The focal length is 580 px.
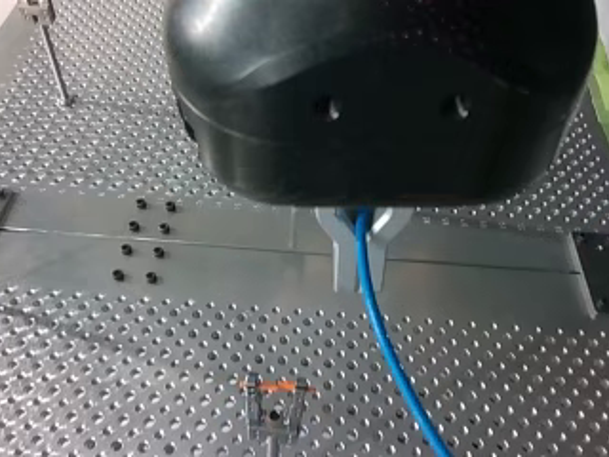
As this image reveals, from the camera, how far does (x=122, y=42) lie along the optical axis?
2.573 ft

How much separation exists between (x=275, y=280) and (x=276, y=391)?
0.232 metres

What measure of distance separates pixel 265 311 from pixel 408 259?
0.153 meters

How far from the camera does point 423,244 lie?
0.586 meters

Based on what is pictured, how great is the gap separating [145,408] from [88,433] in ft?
0.146

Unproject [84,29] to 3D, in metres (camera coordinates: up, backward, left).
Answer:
(0.269, -0.799, 0.298)

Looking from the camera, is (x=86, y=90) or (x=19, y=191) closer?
(x=19, y=191)

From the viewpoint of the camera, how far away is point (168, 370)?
1.580 feet

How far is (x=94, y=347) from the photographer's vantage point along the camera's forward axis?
49.6 cm

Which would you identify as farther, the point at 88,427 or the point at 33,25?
the point at 33,25

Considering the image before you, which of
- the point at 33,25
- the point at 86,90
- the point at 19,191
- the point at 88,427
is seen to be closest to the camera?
the point at 88,427

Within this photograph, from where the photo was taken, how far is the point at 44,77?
0.727 metres

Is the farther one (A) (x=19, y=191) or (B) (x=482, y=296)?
(A) (x=19, y=191)

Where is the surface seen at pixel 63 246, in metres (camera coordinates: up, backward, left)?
(-0.017, -0.561, 0.231)

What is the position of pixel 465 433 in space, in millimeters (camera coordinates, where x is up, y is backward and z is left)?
(-165, -462, -129)

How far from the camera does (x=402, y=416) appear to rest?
470 millimetres

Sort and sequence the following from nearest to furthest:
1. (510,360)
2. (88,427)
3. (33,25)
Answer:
(88,427), (510,360), (33,25)

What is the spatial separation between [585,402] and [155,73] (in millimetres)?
607

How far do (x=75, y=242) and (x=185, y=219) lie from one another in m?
0.106

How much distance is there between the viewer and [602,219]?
24.47 inches

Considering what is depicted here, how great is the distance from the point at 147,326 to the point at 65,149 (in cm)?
25.6

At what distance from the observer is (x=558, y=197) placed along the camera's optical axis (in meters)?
0.641

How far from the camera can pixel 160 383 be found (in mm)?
474
